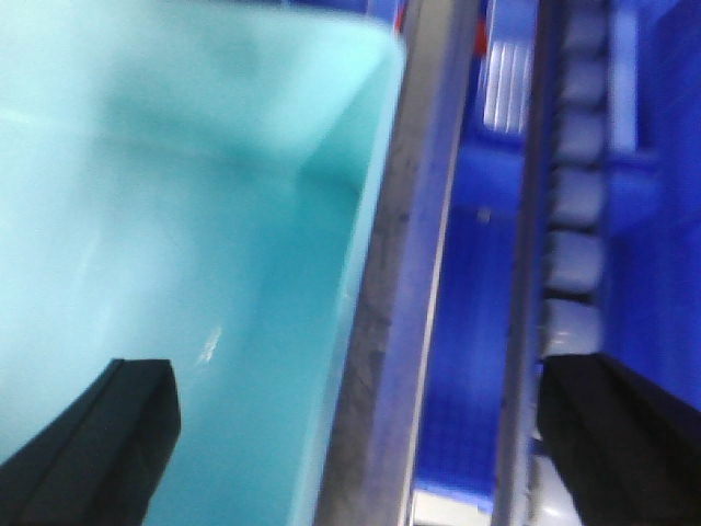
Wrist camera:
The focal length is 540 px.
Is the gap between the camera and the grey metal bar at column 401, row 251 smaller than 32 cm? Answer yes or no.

yes

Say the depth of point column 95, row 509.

approximately 7.8 cm

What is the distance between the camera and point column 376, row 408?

approximately 23.3 cm

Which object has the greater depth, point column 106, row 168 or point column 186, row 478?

point column 106, row 168

